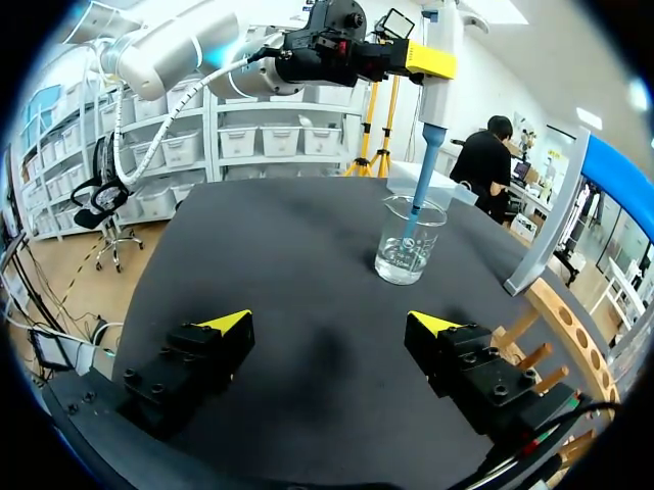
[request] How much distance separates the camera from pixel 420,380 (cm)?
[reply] 13.5 cm
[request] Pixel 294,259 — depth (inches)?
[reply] 9.6 in
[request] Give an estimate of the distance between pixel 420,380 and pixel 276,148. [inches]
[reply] 62.8 in
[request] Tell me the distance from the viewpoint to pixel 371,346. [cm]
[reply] 16.2 cm
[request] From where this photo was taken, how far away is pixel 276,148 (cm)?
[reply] 144.5 cm
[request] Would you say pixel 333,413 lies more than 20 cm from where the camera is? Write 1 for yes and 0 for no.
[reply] 0
